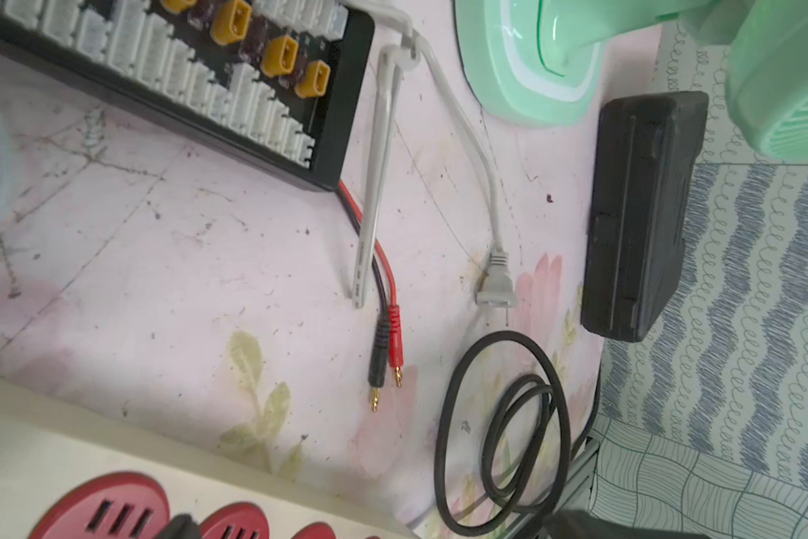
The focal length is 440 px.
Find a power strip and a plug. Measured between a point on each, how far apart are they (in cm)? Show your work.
Power strip: at (8, 495), depth ≈ 10.6 cm
Plug: at (495, 294), depth ≈ 30.6 cm
Offset across the image ≈ 17.3 cm
Depth offset = 30.6 − 10.6 = 20.0 cm
Distance = √(offset across the image² + depth offset²) = √(17.3² + 20.0²) = 26.4 cm
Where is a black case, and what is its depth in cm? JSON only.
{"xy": [648, 127], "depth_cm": 40.7}
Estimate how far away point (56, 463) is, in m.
0.112
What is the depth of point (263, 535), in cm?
16.5
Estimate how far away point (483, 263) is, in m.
0.317
